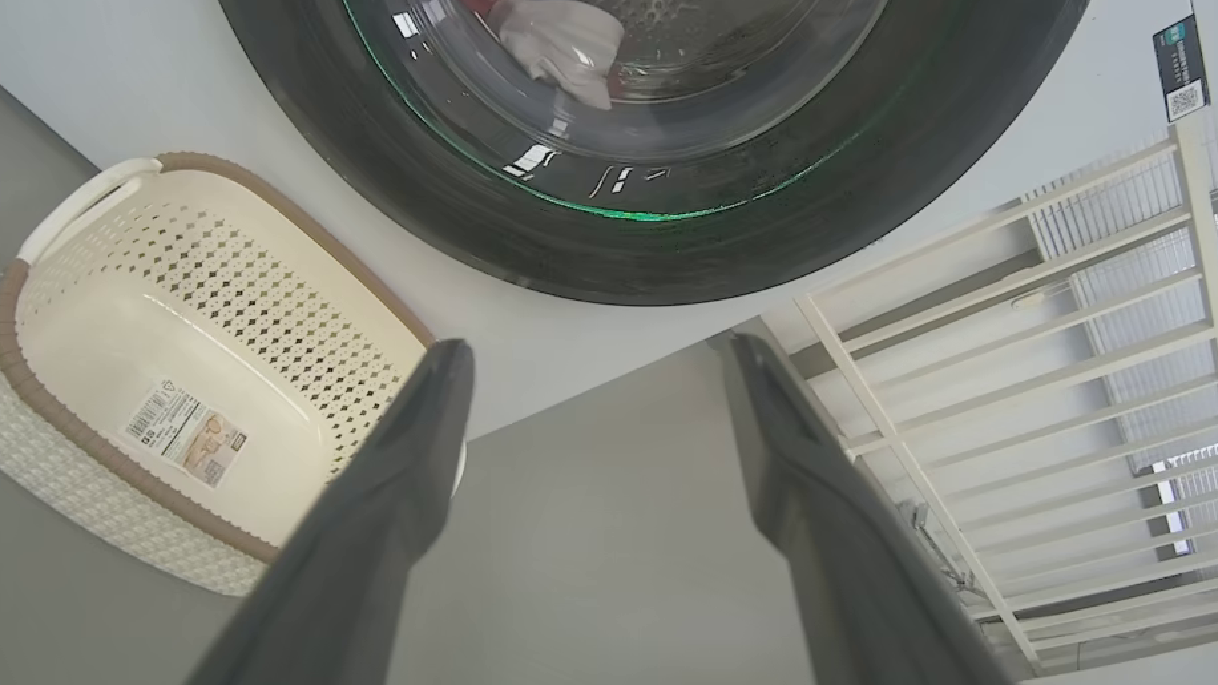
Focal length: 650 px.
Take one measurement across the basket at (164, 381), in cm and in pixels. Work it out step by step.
Physical size ≈ 24.5 cm
Opposite edges: (65, 514), (295, 206)
Apparent size = √((295 − 65)² + (514 − 206)²) = 384 px
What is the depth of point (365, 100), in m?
0.408
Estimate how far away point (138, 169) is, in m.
0.401
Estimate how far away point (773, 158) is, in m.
0.419
